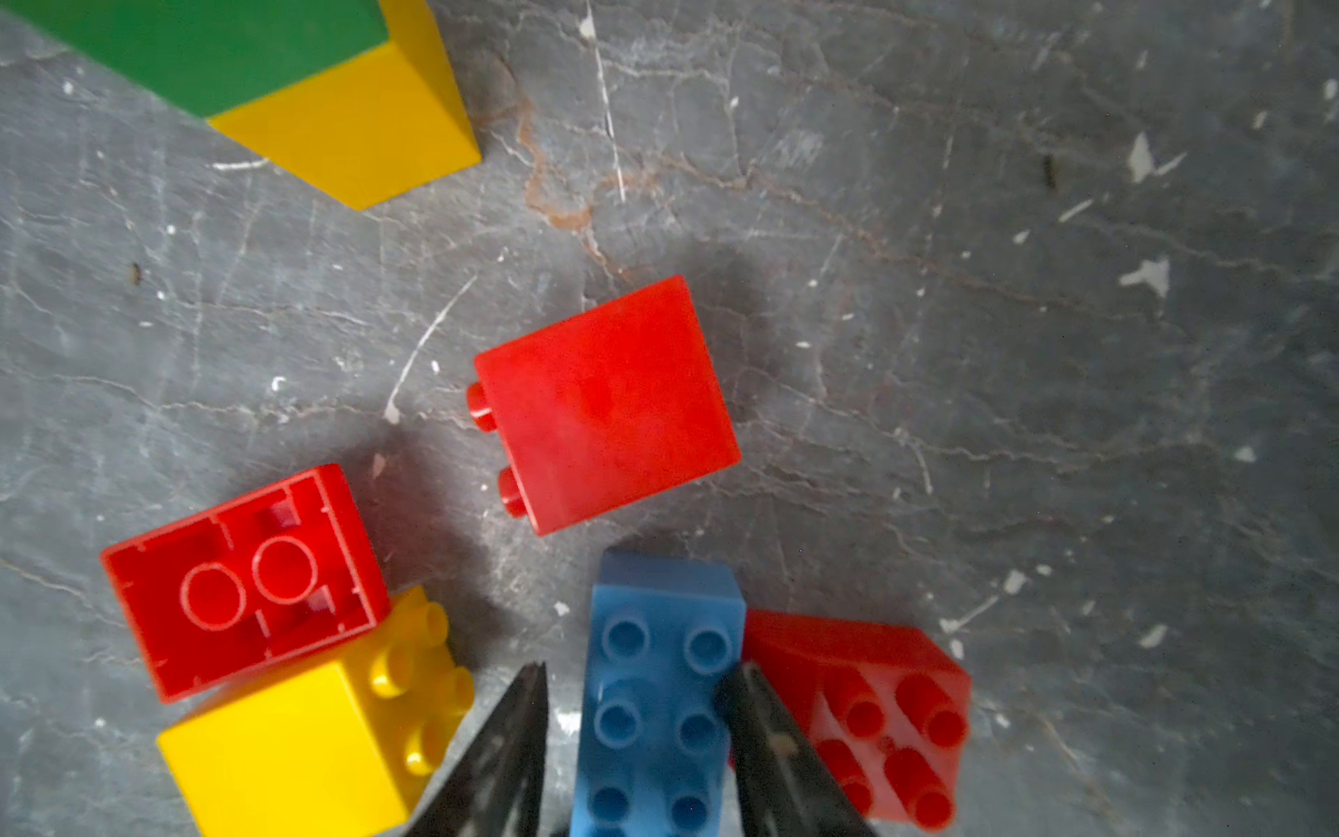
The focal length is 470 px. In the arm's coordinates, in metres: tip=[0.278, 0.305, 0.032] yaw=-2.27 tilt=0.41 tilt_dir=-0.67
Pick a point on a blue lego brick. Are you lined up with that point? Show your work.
Blue lego brick: pixel (655, 696)
Spot straight below the gripper: (648, 686)
Offset right in the picture ≈ 0.002 m
Offset up in the picture ≈ -0.001 m
Picture right, in the arm's axes = (cos(yaw), sin(yaw)) = (cos(-2.27), sin(-2.27)) = (-0.644, -0.765)
Picture up, in the arm's axes = (-sin(yaw), cos(yaw)) = (0.765, -0.644)
Move = offset right × picture right + offset up × picture up = 0.002 × (-0.644, -0.765) + (-0.001) × (0.765, -0.644) = (-0.002, -0.001) m
Goal = tip + move = (0.278, 0.305) + (-0.002, -0.001) = (0.276, 0.304) m
Distance to move = √((-0.002)² + (-0.001)²) = 0.002 m
Lined up (within 0.02 m)? 0.002 < 0.02, so yes
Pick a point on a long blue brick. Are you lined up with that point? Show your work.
Long blue brick: pixel (653, 623)
Spot straight below the gripper: (648, 686)
Offset right in the picture ≈ 0.001 m
Offset up in the picture ≈ 0.013 m
Picture right, in the arm's axes = (cos(yaw), sin(yaw)) = (cos(-2.27), sin(-2.27)) = (-0.644, -0.765)
Picture up, in the arm's axes = (-sin(yaw), cos(yaw)) = (0.765, -0.644)
Move = offset right × picture right + offset up × picture up = 0.001 × (-0.644, -0.765) + 0.013 × (0.765, -0.644) = (0.009, -0.009) m
Goal = tip + move = (0.278, 0.305) + (0.009, -0.009) = (0.287, 0.296) m
Distance to move = √(0.009² + (-0.009)²) = 0.013 m
Lined up (within 0.02 m)? 0.013 < 0.02, so yes
